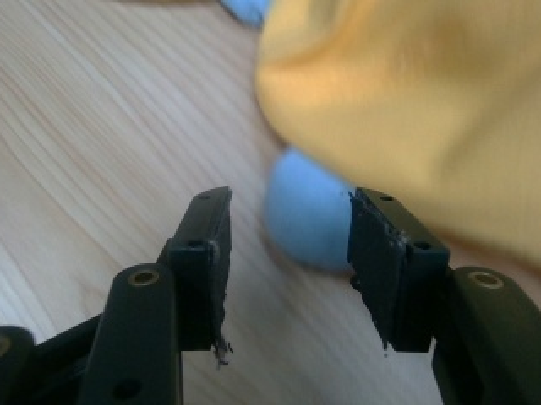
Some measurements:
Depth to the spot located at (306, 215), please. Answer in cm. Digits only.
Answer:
12.1
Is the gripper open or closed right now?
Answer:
The gripper is open, with a gap between its fingertips.
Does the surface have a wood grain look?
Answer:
Yes, light wood grain.
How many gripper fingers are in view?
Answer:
Two.
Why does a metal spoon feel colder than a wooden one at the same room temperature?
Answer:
Metal conducts heat away from your hand faster than wood does.
